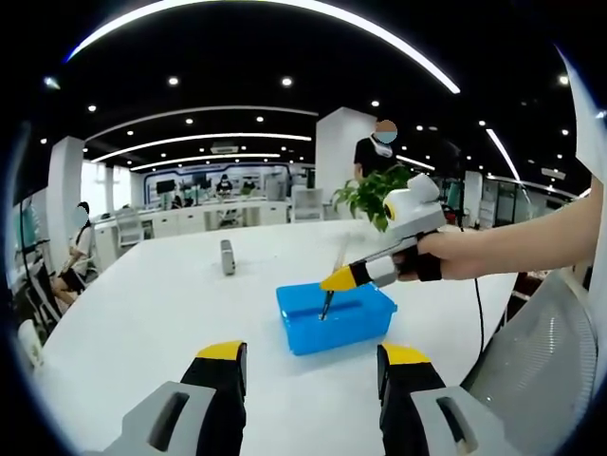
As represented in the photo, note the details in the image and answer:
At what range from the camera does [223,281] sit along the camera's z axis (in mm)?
453

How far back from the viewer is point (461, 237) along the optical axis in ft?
0.615

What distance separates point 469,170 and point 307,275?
5.938 meters

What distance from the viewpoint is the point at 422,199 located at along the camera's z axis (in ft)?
0.702

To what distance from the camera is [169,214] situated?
2.086 meters

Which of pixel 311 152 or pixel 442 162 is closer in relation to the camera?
pixel 442 162

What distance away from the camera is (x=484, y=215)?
3.908 m

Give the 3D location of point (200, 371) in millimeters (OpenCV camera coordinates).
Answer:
(-51, 54, 65)

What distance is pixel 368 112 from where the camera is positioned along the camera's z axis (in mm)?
3203

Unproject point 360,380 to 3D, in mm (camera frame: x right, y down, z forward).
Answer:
(56, 162, 203)

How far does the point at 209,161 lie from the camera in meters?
4.495

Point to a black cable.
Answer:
(481, 313)

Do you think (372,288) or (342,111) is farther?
(342,111)

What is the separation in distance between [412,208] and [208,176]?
18.430ft

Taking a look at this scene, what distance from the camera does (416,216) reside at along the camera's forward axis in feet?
0.696

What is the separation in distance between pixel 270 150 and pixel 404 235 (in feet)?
17.244

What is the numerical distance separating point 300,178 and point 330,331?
203.00 inches

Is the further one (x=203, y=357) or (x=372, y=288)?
(x=372, y=288)
